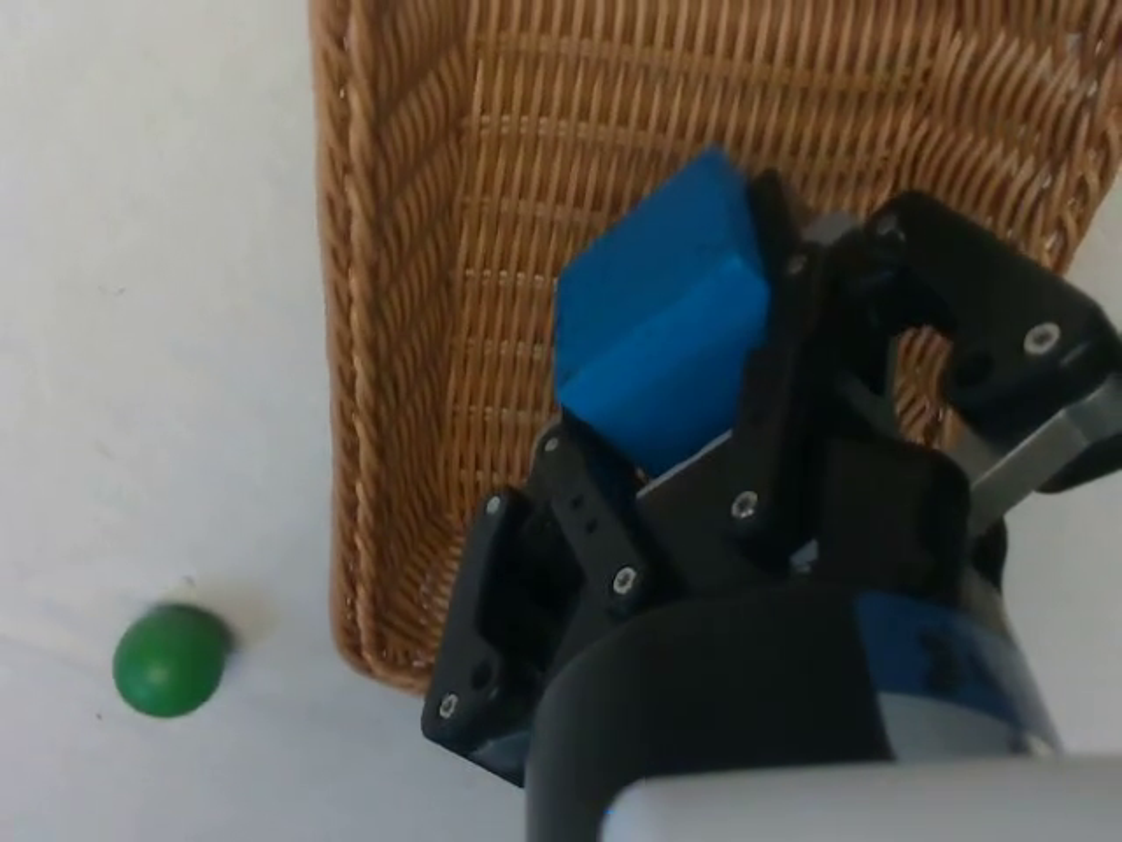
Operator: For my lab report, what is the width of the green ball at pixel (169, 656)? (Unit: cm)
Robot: Close to 4.3 cm.
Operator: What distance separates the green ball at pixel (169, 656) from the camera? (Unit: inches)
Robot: That's 16.9 in.
